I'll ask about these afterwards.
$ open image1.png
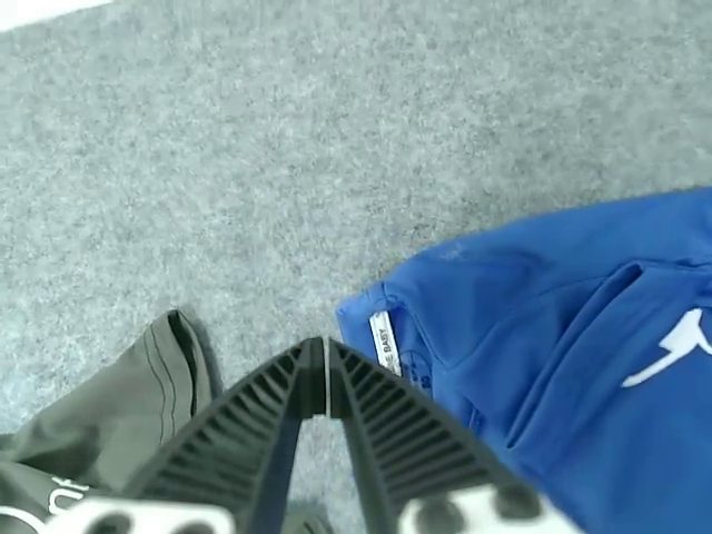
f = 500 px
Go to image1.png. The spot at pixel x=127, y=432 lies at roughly 0.262 m from the camera.
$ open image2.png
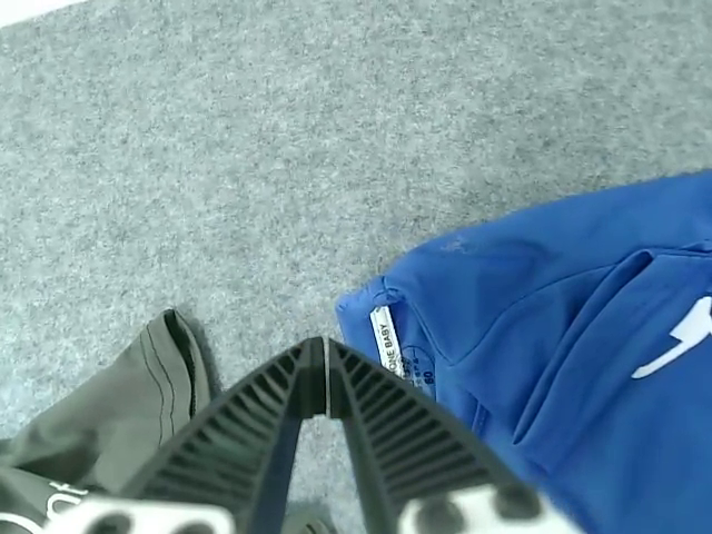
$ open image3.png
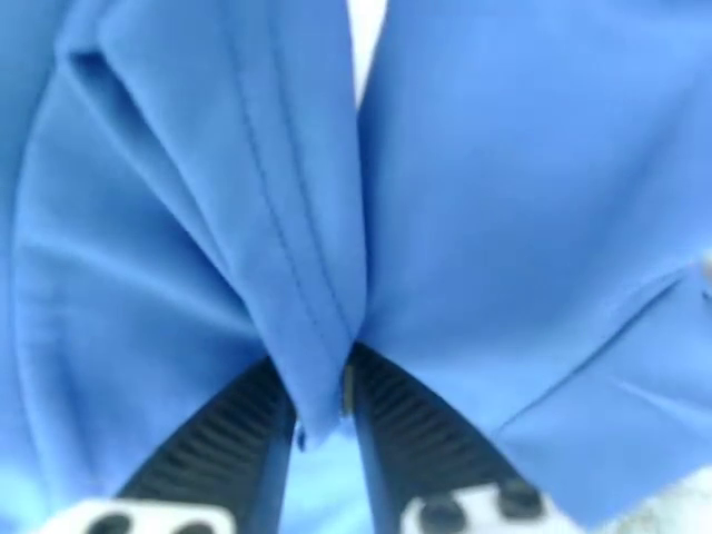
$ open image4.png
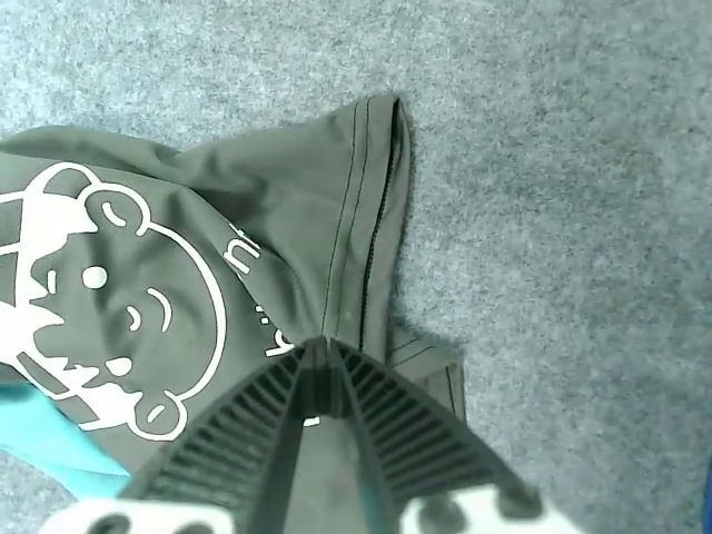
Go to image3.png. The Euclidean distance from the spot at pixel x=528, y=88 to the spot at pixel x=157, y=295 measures 0.087 m.
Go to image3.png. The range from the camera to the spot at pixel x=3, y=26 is 0.081 m.
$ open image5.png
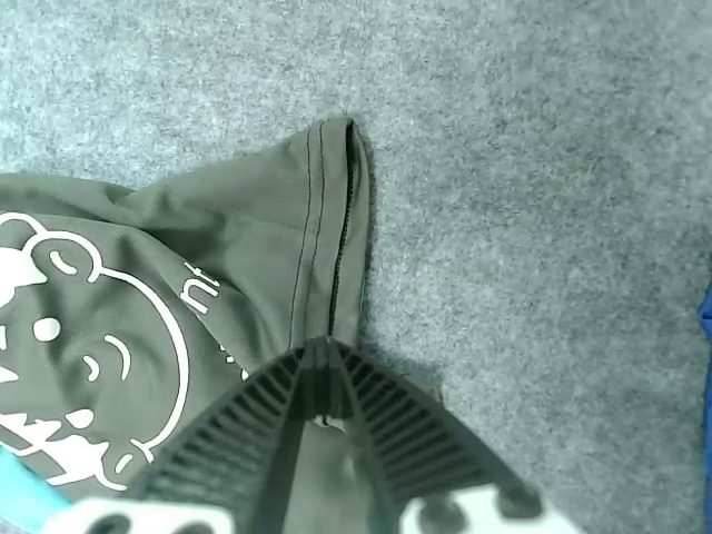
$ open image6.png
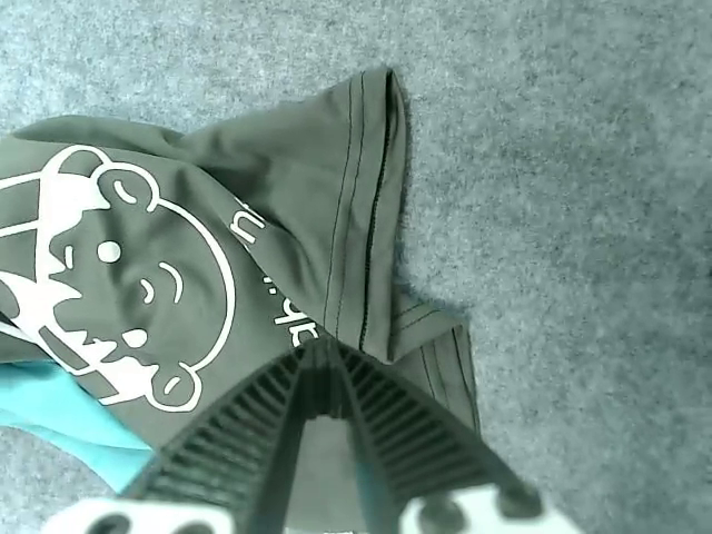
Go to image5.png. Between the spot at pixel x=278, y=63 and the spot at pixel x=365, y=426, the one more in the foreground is the spot at pixel x=365, y=426.
